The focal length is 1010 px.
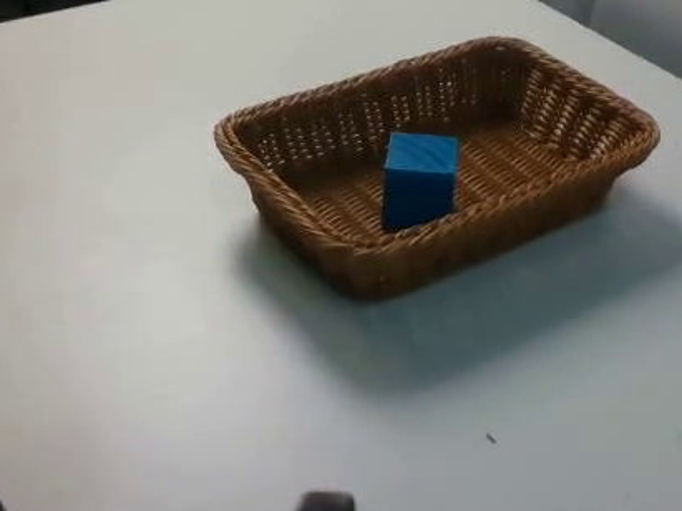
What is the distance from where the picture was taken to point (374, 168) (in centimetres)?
80.3

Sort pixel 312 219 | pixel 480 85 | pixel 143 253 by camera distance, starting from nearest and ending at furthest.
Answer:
1. pixel 312 219
2. pixel 143 253
3. pixel 480 85

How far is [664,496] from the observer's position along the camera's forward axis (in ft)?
1.84

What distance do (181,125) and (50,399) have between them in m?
0.32

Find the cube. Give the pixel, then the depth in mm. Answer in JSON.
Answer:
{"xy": [422, 176], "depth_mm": 700}

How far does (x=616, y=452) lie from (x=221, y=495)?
9.07 inches

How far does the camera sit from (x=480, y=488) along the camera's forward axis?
561 mm

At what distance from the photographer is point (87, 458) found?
57.0 centimetres

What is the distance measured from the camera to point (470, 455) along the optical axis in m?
0.58

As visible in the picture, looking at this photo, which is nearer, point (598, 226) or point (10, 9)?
point (598, 226)

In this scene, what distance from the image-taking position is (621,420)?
1.989ft

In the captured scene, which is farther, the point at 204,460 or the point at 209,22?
the point at 209,22

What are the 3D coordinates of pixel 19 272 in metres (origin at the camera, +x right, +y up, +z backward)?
(-0.217, -0.012, -0.698)

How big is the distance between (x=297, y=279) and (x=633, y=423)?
0.24 metres

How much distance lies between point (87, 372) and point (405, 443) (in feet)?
0.66

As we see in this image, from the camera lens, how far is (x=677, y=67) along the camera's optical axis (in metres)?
1.04

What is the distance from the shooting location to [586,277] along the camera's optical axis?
71.7cm

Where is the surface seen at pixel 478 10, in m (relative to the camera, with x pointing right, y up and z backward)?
(0.145, 0.258, -1.072)

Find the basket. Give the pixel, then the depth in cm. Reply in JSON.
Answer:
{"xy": [345, 241], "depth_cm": 63.3}
